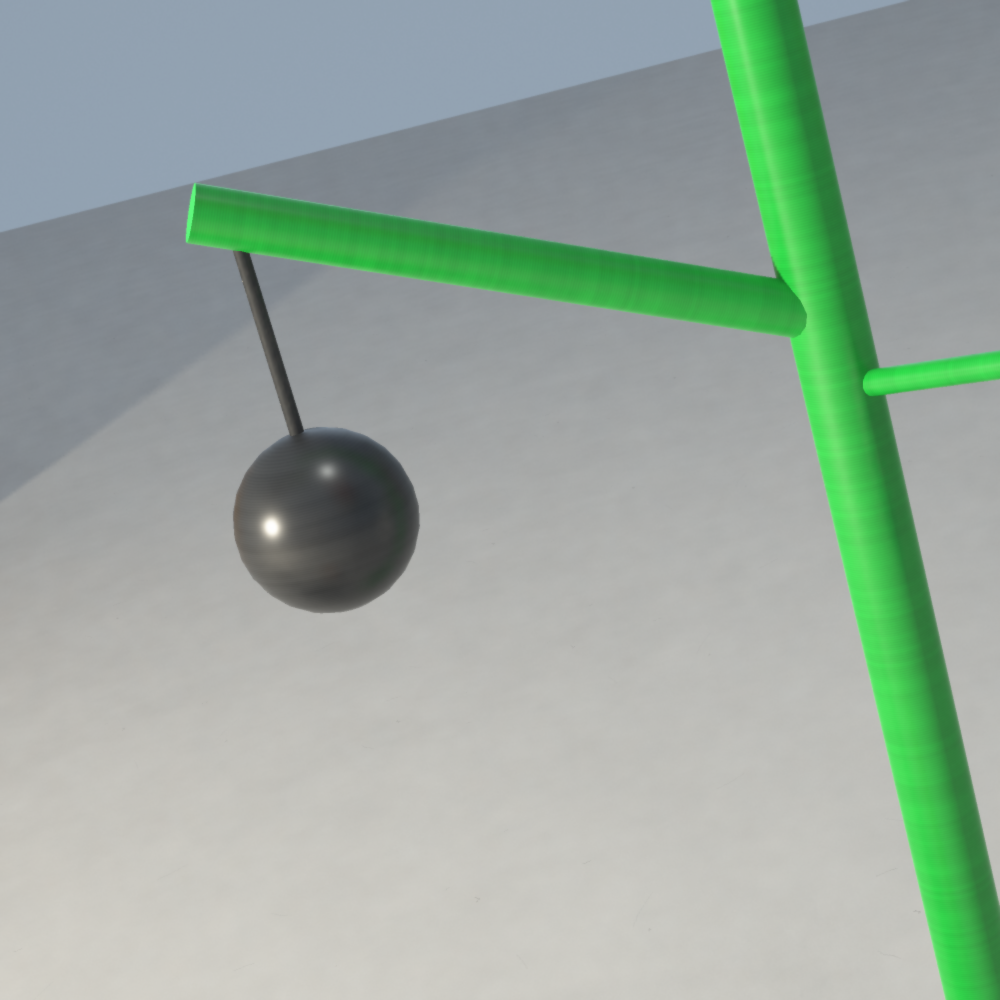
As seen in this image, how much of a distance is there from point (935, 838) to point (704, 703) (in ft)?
2.022

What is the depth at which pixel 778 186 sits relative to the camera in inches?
18.49

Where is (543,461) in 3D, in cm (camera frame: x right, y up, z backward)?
(3.6, 3.2, -169.5)

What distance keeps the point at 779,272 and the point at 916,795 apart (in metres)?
0.138

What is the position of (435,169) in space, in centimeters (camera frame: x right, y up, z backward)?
(-12.1, 62.1, -384.2)

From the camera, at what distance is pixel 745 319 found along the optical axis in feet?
1.563

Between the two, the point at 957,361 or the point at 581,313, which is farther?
the point at 581,313

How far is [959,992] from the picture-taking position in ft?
1.737

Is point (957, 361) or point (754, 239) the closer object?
point (957, 361)

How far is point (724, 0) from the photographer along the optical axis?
1.508ft

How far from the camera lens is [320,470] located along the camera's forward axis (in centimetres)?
45.2

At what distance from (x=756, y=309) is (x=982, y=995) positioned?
0.191m

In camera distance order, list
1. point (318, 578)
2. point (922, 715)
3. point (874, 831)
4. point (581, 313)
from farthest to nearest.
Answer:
1. point (581, 313)
2. point (874, 831)
3. point (922, 715)
4. point (318, 578)

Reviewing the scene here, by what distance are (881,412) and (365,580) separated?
0.427ft

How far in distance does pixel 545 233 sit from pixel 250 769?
1.677m

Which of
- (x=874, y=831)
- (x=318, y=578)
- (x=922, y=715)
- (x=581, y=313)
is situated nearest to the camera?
(x=318, y=578)

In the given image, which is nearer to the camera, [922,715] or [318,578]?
[318,578]

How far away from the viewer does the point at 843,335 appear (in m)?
0.478

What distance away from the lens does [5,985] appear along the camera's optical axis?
1030 millimetres

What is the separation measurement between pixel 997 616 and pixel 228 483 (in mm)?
947

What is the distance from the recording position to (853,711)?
1.069 metres

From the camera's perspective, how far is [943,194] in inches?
91.02

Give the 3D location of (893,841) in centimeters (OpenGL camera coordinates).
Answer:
(17.8, -15.5, -92.6)
